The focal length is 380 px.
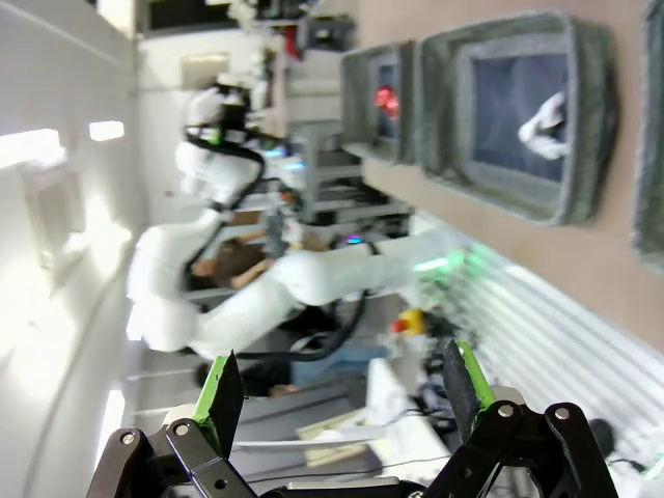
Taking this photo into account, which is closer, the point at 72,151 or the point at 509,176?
the point at 509,176

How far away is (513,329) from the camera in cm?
69.3

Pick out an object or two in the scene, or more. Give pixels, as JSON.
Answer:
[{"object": "red can", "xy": [386, 101]}]

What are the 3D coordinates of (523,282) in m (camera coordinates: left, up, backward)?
(-0.365, -0.038, -0.652)

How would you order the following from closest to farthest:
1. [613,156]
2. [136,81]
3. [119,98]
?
[613,156] → [119,98] → [136,81]

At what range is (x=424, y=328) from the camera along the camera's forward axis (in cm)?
101.4

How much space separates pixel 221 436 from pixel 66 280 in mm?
2981

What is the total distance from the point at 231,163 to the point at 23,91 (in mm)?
2310

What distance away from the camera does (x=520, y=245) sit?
47.8 cm

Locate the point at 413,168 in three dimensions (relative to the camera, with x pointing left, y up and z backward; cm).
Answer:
(-17.1, 18.9, -74.2)

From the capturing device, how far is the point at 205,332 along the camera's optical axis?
78.6cm

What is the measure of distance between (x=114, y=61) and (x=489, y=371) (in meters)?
5.047

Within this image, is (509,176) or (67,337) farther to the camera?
(67,337)

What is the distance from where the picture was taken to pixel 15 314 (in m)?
1.602

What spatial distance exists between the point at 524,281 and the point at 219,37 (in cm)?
547.4

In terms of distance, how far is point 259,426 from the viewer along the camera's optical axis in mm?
3381

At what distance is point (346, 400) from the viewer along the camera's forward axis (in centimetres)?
377.5

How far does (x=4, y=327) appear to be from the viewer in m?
1.473
